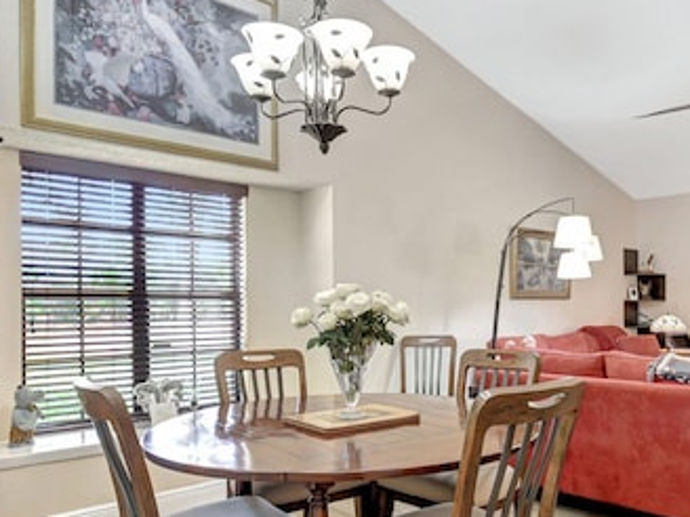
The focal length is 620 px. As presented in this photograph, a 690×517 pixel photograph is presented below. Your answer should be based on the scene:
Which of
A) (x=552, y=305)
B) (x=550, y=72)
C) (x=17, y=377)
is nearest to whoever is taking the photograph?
(x=17, y=377)

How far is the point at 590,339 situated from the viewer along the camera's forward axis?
6.06m

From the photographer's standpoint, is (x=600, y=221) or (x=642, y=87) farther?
(x=600, y=221)

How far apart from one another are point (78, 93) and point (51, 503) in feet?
7.07

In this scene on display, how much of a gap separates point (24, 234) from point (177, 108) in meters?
1.10

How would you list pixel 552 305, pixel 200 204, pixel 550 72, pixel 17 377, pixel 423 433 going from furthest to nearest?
pixel 552 305, pixel 550 72, pixel 200 204, pixel 17 377, pixel 423 433

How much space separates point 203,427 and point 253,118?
2405 mm

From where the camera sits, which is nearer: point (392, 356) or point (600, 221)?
point (392, 356)

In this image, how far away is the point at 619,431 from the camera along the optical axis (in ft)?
9.97

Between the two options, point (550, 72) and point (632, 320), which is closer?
point (550, 72)

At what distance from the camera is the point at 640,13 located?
426 cm

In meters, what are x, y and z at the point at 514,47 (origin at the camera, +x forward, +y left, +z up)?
(5.00, -1.38, 1.69)

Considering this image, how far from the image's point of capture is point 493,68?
536cm

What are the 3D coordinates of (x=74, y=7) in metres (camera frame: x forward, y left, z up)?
(3.67, 1.39, 1.31)

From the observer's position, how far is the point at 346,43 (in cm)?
248

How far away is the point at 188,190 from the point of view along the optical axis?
431 centimetres

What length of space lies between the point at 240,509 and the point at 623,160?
574 centimetres

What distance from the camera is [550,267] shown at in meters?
6.12

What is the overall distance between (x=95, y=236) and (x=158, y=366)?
0.88 m

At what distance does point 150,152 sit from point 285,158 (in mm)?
857

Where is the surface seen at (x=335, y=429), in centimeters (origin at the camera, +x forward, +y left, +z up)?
(216, 2, -60)

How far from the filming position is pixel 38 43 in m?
3.55

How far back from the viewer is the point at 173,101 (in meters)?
3.96
